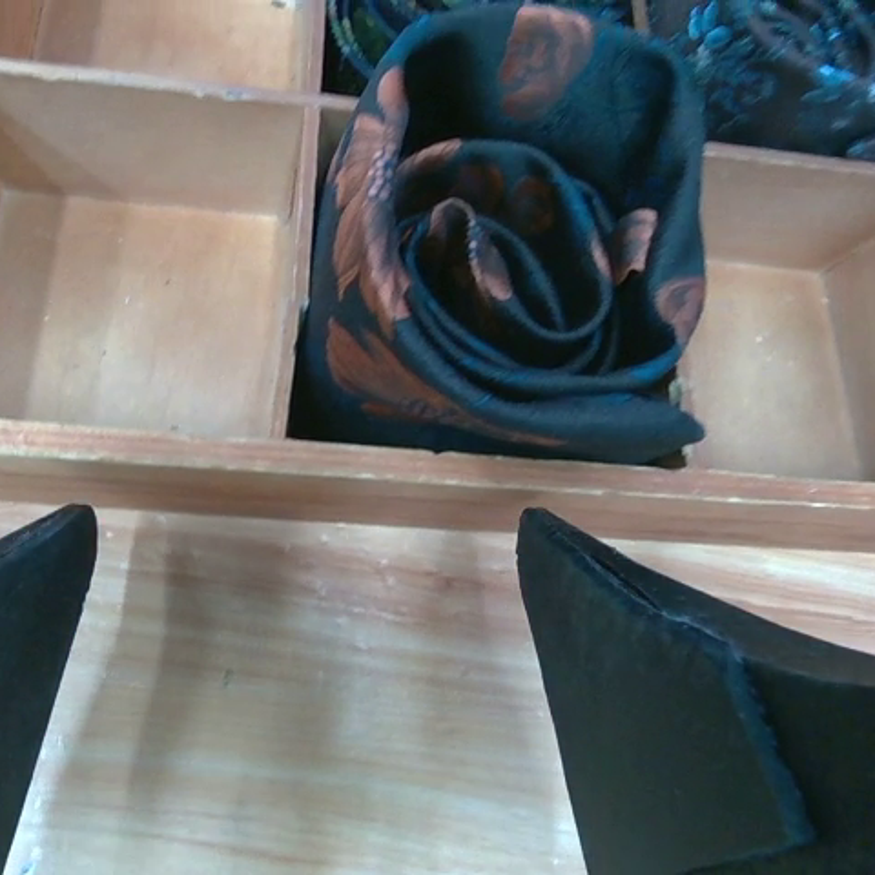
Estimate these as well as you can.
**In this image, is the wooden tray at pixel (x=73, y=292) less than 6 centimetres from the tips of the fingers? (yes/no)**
No

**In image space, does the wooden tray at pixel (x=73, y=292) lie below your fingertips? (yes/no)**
No

